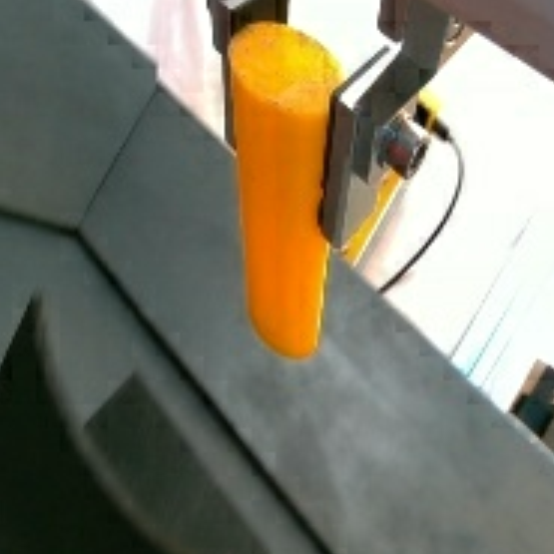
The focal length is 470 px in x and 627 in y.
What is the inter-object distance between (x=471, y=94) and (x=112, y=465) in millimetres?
529

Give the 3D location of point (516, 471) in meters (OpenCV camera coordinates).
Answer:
(0.216, 0.132, 0.428)

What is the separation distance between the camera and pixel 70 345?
34.7 centimetres

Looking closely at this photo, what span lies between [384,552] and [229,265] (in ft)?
0.821

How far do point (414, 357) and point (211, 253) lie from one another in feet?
0.733

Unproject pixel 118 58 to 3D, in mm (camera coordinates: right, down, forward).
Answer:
(-193, -199, 559)

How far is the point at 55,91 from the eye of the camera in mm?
468

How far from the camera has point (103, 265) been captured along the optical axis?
1.560 ft

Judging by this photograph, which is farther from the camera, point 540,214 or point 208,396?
point 540,214

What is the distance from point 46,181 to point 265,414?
0.273 meters

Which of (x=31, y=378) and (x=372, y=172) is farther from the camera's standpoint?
(x=31, y=378)

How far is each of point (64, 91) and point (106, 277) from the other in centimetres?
15.3

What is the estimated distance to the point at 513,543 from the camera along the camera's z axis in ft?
1.297

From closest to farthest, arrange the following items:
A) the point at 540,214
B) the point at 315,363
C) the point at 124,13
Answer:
the point at 315,363
the point at 540,214
the point at 124,13

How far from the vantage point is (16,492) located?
0.646ft

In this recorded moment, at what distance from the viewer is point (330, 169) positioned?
0.391ft

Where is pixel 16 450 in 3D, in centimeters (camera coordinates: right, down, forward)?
(-11.2, 5.6, 19.8)

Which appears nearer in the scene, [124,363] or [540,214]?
[124,363]

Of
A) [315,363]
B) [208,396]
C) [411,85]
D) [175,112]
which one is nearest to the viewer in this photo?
[411,85]

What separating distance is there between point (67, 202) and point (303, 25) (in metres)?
0.376

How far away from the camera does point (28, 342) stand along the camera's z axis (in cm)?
19.9

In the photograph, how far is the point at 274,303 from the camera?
0.528 ft

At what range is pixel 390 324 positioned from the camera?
1.600 ft
